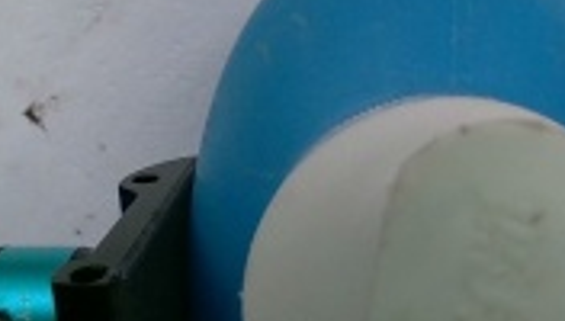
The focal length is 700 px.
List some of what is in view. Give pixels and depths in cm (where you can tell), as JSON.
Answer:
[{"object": "white cap", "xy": [454, 306], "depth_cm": 6.2}, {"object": "blue bottle", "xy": [406, 49]}]

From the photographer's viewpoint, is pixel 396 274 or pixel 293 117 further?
pixel 293 117

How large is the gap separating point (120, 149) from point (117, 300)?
17.7 centimetres

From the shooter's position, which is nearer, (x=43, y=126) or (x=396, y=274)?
(x=396, y=274)

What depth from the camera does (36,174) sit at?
252mm

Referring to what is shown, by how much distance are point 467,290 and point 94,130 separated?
20.5cm

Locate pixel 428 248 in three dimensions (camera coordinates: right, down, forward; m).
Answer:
(0.013, 0.008, 0.061)

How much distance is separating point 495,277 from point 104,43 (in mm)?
206

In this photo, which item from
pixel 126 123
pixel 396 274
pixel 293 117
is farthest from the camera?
pixel 126 123

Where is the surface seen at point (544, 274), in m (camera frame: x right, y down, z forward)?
(0.024, 0.010, 0.061)

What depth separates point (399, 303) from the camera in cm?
6.2

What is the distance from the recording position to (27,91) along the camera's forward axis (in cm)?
24.9

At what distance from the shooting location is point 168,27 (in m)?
0.243

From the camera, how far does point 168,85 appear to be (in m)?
0.245

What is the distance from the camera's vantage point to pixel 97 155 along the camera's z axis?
250mm

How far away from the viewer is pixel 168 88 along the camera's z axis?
0.804ft

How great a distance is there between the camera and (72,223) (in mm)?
253
